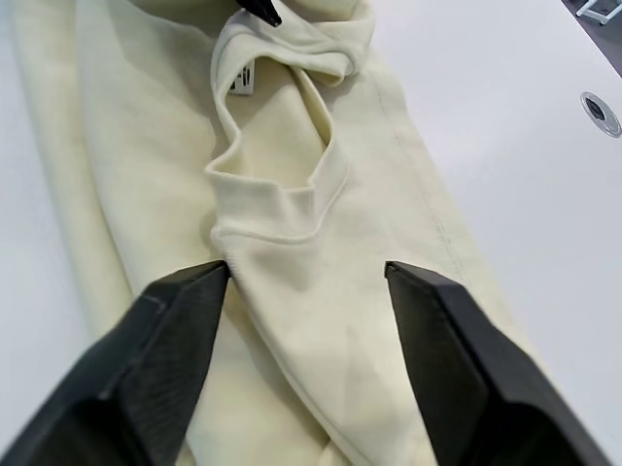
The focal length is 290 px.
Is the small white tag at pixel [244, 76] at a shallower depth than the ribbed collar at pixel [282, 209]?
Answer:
No.
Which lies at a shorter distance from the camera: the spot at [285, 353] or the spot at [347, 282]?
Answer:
The spot at [285, 353].
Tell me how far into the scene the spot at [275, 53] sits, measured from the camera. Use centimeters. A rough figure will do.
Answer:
Approx. 14 centimetres.
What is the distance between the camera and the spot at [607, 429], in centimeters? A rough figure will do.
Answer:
Approx. 15 centimetres.
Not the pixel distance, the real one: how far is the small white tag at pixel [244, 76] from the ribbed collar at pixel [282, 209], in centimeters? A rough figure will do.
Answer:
Approx. 7 centimetres.
